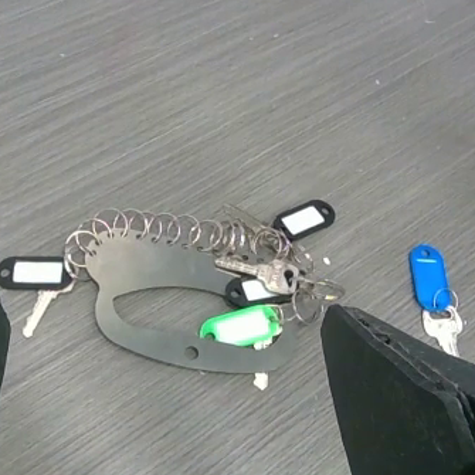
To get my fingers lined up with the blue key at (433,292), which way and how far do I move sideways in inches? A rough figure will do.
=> right by 7 inches
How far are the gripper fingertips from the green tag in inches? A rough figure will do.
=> 8 inches
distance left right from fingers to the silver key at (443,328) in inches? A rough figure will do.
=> right by 7 inches
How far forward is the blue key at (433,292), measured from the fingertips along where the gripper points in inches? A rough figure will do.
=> 5 inches
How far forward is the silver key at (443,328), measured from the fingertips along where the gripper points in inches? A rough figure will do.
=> 4 inches
